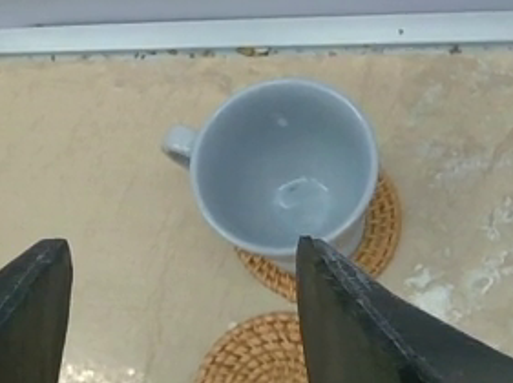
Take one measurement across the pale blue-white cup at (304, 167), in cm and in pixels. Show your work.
Real size: about 8.5 cm
Edge pixels: (206, 220), (372, 132)
Size in the image = sqrt((372 - 206)^2 + (220 - 132)^2) = 188 px
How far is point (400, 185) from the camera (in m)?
0.417
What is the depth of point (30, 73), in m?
0.511
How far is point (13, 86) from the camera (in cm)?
51.1
